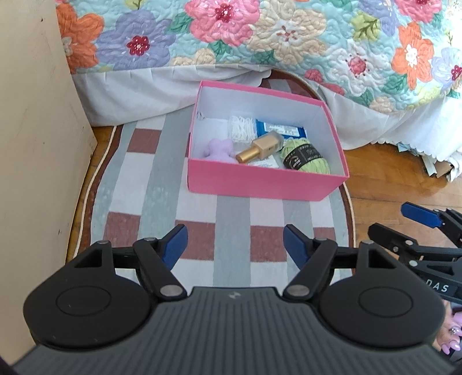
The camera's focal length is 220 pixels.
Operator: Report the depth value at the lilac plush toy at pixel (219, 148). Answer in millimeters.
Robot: 425 mm, roughly.
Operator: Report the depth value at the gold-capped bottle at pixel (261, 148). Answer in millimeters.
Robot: 426 mm, roughly.
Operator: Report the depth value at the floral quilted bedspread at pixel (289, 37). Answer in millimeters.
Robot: 352 mm, roughly.
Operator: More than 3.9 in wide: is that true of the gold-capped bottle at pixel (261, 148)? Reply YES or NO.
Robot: NO
